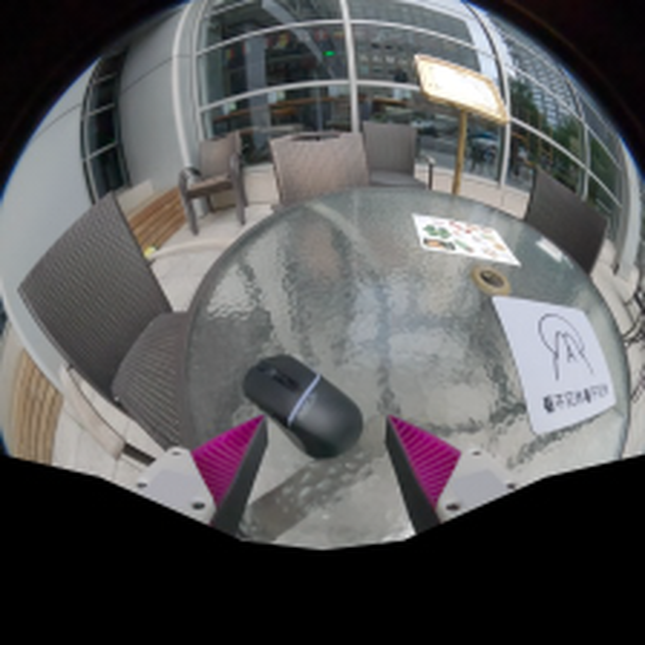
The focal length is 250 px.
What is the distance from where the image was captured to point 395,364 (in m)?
0.25

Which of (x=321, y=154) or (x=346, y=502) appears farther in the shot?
(x=321, y=154)

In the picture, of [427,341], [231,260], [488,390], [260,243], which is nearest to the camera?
[488,390]

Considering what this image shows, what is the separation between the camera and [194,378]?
9.85 inches

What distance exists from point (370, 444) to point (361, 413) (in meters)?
0.03

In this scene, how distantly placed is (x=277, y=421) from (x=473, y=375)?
20.1cm

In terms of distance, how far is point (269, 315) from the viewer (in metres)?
0.31

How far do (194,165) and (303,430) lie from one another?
314.5 centimetres

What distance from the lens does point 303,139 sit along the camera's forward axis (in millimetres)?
1056

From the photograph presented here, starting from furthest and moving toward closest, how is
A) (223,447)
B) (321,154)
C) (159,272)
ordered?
(159,272) > (321,154) > (223,447)

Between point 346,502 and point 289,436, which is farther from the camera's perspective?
point 289,436

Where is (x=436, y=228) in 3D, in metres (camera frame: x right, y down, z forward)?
(0.229, -0.188, 0.450)

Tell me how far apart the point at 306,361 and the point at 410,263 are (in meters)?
0.23

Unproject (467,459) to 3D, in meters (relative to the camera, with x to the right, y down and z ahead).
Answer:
(0.065, 0.062, 0.086)

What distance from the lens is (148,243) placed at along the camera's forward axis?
2073 mm

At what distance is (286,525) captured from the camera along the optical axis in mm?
148

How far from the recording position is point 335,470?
18.1 centimetres

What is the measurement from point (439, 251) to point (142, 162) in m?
3.44

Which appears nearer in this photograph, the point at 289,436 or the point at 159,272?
the point at 289,436

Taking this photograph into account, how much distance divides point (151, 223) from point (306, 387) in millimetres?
2811

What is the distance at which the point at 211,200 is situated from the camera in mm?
2603

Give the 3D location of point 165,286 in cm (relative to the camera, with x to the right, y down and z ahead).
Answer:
(-124.9, -27.9, 170.4)

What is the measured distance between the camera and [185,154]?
6.564 ft
